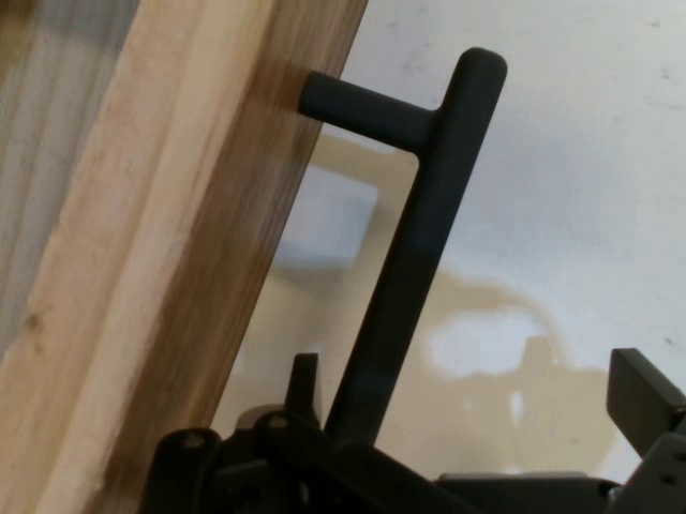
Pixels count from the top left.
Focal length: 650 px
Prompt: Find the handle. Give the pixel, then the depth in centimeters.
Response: x=429, y=237, 16.9 cm

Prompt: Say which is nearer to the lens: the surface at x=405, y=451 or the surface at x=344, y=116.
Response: Looks like the surface at x=344, y=116.

